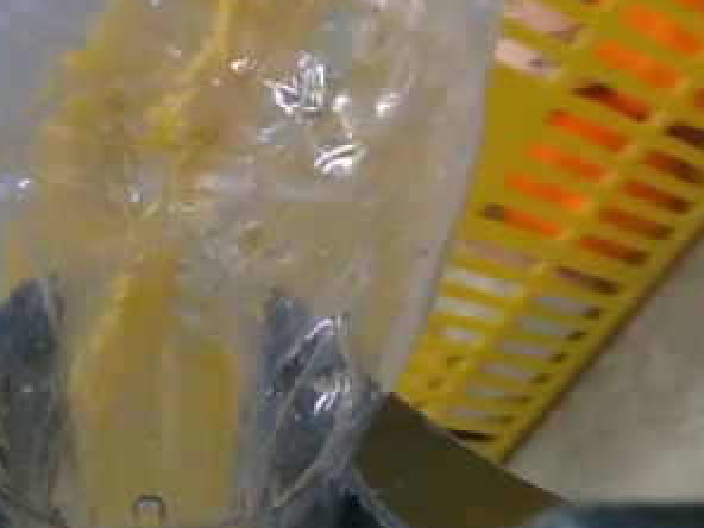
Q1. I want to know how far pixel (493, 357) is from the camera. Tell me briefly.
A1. 16.9 in, roughly.

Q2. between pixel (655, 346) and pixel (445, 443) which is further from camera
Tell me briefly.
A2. Pixel (655, 346), by depth.

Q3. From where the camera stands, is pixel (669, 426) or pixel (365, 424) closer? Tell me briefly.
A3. Pixel (365, 424), it seems.

